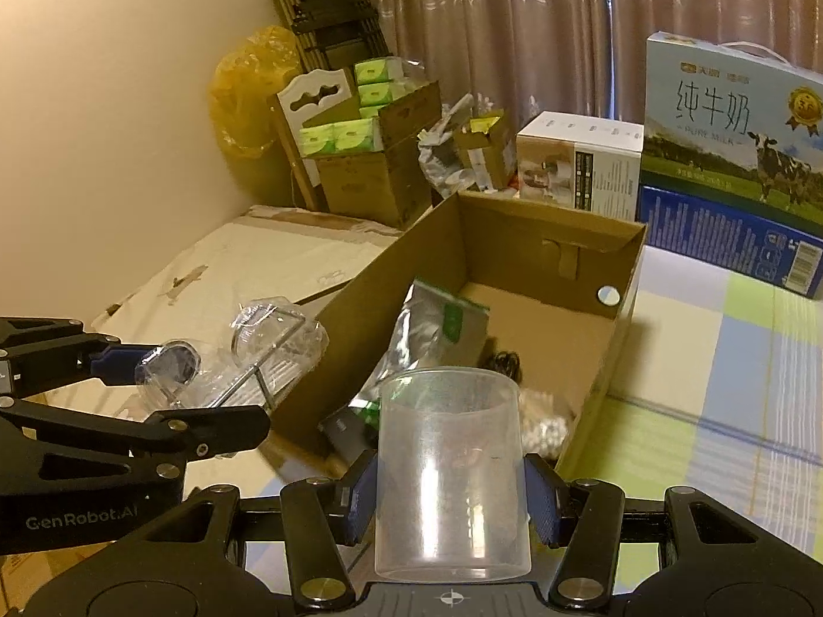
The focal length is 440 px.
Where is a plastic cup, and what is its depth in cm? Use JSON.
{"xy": [450, 461], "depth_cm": 12.4}
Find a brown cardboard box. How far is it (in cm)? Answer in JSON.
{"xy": [489, 154], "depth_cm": 108.9}
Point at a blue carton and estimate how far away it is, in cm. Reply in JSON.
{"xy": [688, 226], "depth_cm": 50.1}
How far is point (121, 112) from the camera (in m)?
0.94
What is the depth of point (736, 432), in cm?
34.7
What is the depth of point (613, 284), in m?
0.43
